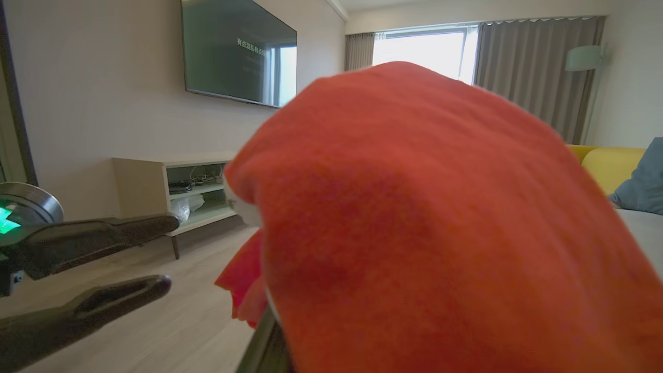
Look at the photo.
* **the spot at pixel (162, 58) camera distance:** 1.4 metres
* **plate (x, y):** can't see any plate
* **camera depth of the low cabinet:** 1.3 metres
* **the wall TV @ (238, 51) observed depth:** 1.8 metres
* **larger camera distance the spot at pixel (163, 70) or the spot at pixel (219, 65):** the spot at pixel (219, 65)
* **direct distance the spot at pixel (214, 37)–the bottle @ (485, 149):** no bottle in this image
